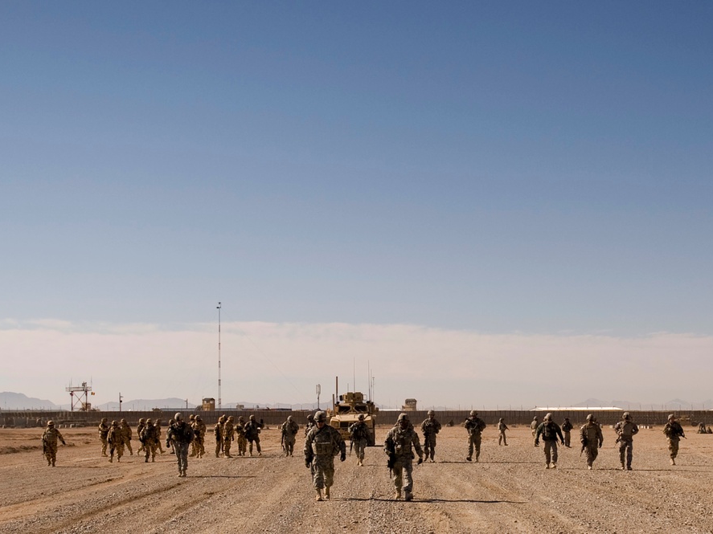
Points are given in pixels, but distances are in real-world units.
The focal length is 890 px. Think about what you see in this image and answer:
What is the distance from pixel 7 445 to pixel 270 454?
2243 cm

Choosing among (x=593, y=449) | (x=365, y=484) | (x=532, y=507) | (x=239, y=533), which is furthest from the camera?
(x=593, y=449)

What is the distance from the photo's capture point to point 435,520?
52.7 feet

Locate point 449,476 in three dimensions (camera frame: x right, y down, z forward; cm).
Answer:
(275, 618, 2609)

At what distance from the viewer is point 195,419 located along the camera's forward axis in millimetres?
37767

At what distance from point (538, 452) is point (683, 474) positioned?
1427 cm

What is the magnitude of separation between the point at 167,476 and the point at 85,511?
9127 mm

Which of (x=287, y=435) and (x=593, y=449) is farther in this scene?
(x=287, y=435)

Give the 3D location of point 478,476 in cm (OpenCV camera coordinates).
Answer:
(360, 619, 2611)

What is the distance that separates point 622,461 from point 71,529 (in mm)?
18781

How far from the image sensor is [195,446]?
3817 centimetres

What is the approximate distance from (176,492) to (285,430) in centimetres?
1492

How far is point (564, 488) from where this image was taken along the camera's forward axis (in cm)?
2216

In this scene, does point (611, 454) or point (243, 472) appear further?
point (611, 454)

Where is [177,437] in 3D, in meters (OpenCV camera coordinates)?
(-5.45, 5.19, 26.95)

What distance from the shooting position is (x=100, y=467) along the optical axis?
3390 centimetres

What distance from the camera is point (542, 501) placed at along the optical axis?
19.2 meters

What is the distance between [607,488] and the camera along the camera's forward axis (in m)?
22.2

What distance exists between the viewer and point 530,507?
59.8 ft

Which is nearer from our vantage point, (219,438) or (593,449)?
(593,449)

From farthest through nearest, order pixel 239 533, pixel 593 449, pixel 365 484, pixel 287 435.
pixel 287 435
pixel 593 449
pixel 365 484
pixel 239 533

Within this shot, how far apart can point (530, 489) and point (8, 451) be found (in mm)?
36879

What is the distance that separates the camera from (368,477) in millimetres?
25748
